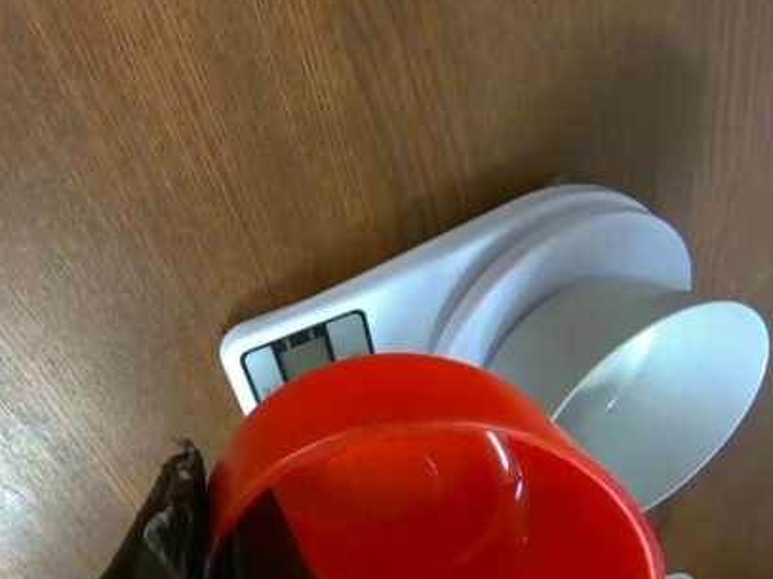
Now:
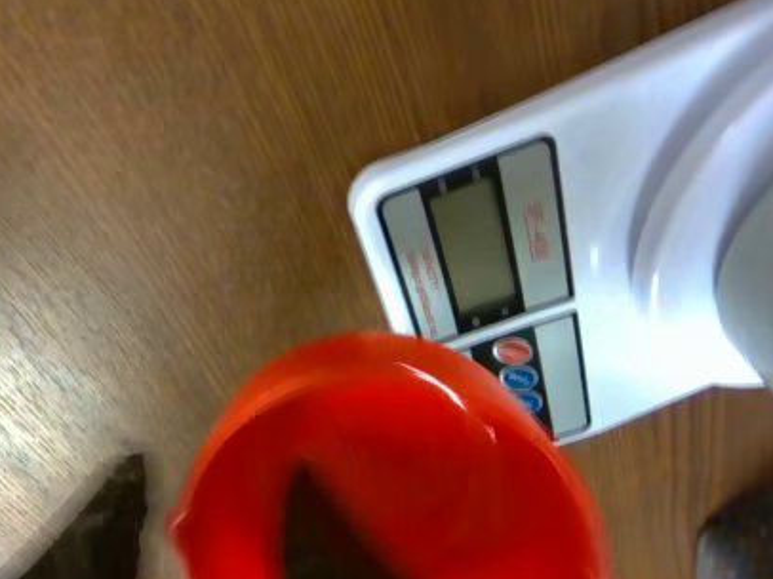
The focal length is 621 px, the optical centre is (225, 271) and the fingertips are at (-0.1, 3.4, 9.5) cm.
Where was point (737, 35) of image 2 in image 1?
[481, 243]
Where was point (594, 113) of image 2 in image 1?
[390, 297]
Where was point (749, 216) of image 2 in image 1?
[493, 363]
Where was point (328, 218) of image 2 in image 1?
[205, 360]
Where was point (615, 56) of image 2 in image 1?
[406, 251]
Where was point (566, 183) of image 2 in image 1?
[374, 340]
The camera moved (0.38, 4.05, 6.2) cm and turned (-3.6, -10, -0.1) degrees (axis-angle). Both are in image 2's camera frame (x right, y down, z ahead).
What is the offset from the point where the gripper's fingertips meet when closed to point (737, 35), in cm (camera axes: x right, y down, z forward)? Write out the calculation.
Same point in image 1: (481, 243)
Lens distortion: small
Without the rotation = (481, 243) rotated by (3.6, 10, 0.1) degrees = (621, 200)
Shift in y = 200 − 35 = 165 px
Pixels from centre = 200 − 271 = -71 px
Depth = (focal length × move down − pixels from centre × move ahead) ÷ shift = (621 × 4.05 − (-71) × 6.2) ÷ 165 = (2515.05 − (-440.2)) ÷ 165 = 2955.25 ÷ 165 = 17.9 cm
Right of the camera ≈ 15.0 cm
Down from the camera ≈ -6.9 cm
Offset = (right, down, depth) − fingertips = (15.0, -6.9, 17.9) − (-0.1, 3.4, 9.5) = (15.1, -10.3, 8.4) cm
Between the fingers? no
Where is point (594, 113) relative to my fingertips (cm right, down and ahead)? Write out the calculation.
Same point in image 1: (390, 297)
Lens distortion: small
Without the rotation = (390, 297) rotated by (3.6, 10, 0.1) degrees = (513, 259)
Shift in y = 259 − 113 = 146 px
Pixels from centre = 259 − 271 = -12 px
Depth = (focal length × move down − pixels from centre × move ahead) ÷ shift = (621 × 4.05 − (-12) × 6.2) ÷ 146 = (2515.05 − (-74.4)) ÷ 146 = 2589.45 ÷ 146 = 17.7 cm
Right of the camera ≈ 10.7 cm
Down from the camera ≈ -4.6 cm
Offset = (right, down, depth) − fingertips = (10.7, -4.6, 17.7) − (-0.1, 3.4, 9.5) = (10.8, -8.0, 8.2) cm
Between the fingers? no
